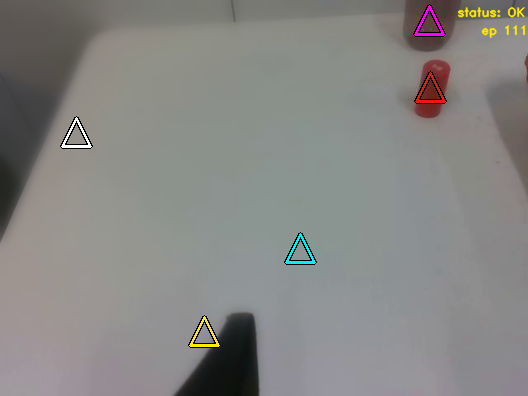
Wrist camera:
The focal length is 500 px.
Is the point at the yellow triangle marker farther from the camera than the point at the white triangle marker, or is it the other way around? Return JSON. {"answer": "point at the white triangle marker"}
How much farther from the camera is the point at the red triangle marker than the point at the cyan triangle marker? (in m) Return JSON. {"answer_m": 0.087}
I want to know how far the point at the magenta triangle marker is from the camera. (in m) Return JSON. {"answer_m": 0.657}
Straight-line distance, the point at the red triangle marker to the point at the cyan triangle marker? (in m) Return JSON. {"answer_m": 0.246}
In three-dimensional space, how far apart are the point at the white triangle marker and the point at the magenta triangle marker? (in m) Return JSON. {"answer_m": 0.467}
